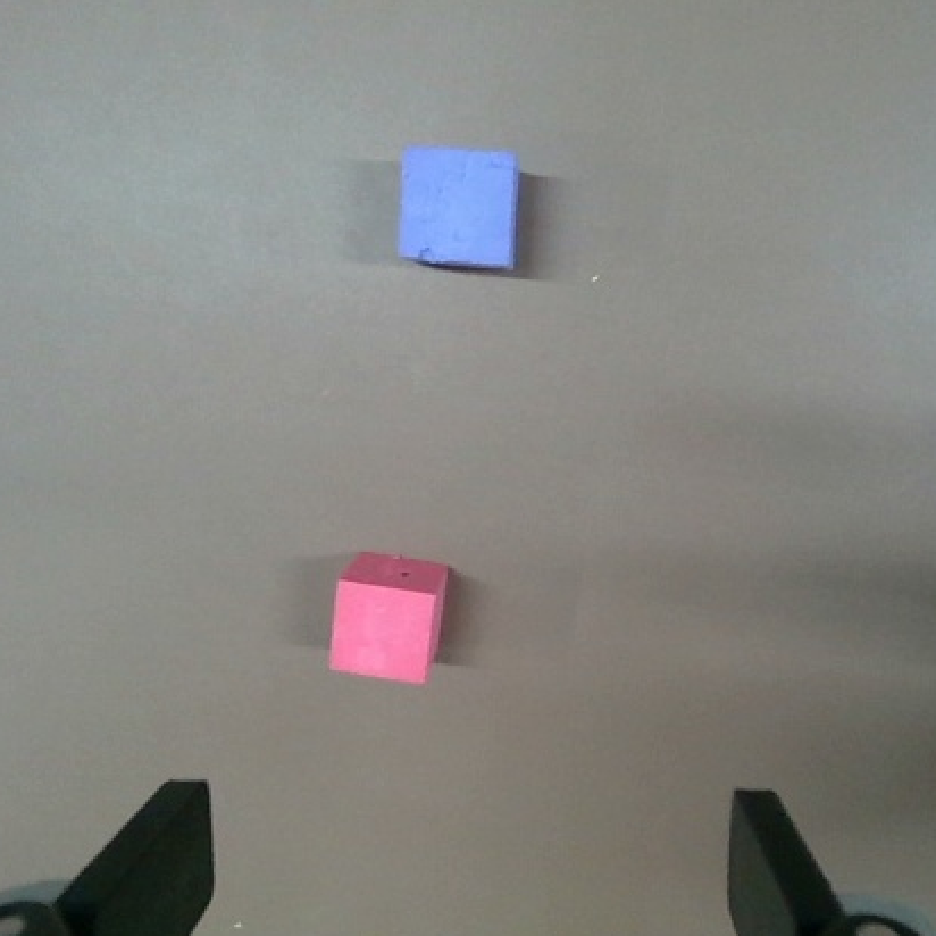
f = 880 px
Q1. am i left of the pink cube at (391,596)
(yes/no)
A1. No

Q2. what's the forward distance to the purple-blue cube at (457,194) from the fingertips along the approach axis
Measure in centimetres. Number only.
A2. 32.8

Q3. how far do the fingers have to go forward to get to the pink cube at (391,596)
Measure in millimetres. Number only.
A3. 364

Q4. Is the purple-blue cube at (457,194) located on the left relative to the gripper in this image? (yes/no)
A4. Yes

